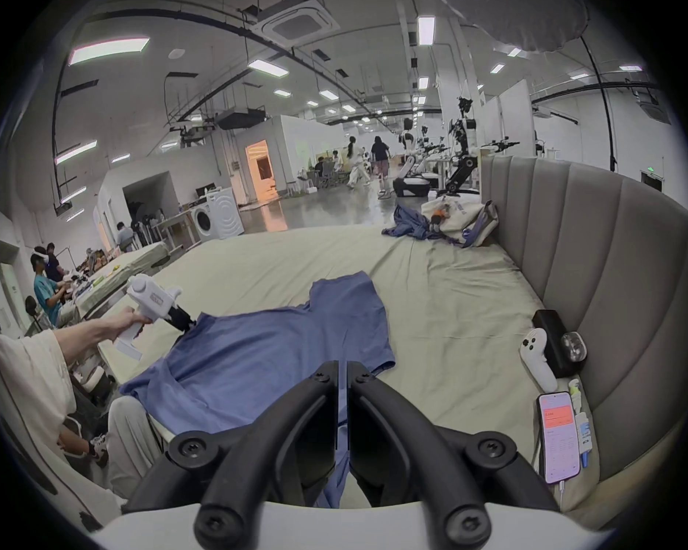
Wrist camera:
**is the spot at (241, 424) further away than 0.1 metres from cam
(A) No (B) Yes**
B

**How far back from the lens is the spot at (453, 108)?
(A) 6.29 metres (B) 2.31 metres (C) 3.81 metres**
C

**How far does the spot at (240, 239) sit from the spot at (455, 361)?
(A) 2.82 metres (B) 1.37 metres**
B

**distance from camera to the spot at (278, 385)?
(A) 0.22 metres (B) 0.34 metres (C) 0.14 metres**
B

**I'd like to know which is nearer the camera: the spot at (455, 361) or the spot at (240, 239).
(A) the spot at (240, 239) (B) the spot at (455, 361)**
B

**Quick one: depth of the spot at (413, 190)?
(A) 3.70 metres (B) 7.09 metres (C) 1.93 metres**
A

**please estimate depth for the spot at (221, 116)
(A) 7.78 metres (B) 4.65 metres**
B

**How distant is the spot at (221, 116) from the spot at (278, 385)?
(A) 15.25 metres (B) 29.80 metres (C) 7.80 metres (D) 58.22 metres**
C

